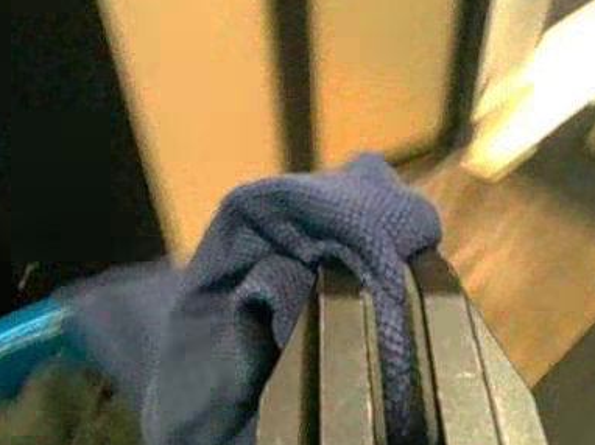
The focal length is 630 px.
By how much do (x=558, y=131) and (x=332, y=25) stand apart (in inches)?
22.34

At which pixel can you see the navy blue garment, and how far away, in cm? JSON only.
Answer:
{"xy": [279, 280], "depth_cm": 9.9}

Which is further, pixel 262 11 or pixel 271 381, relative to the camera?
pixel 262 11

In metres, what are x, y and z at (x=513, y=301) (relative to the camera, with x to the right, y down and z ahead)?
(0.317, 0.115, 0.922)

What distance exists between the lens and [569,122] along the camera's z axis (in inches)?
46.53

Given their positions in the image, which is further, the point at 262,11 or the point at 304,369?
the point at 262,11

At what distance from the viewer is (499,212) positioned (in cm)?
103.8

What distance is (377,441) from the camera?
6.9 cm

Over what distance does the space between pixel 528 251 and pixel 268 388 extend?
38.38 inches

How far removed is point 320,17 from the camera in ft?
2.66

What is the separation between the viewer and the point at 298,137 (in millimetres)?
912

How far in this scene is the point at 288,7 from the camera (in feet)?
2.55

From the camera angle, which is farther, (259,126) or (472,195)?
(472,195)

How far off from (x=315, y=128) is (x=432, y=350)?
0.86m

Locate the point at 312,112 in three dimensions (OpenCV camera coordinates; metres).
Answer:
(0.022, -0.159, 0.899)

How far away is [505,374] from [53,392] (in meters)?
0.30

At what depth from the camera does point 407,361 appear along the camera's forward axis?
0.272 feet

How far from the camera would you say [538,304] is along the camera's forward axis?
91.5 centimetres
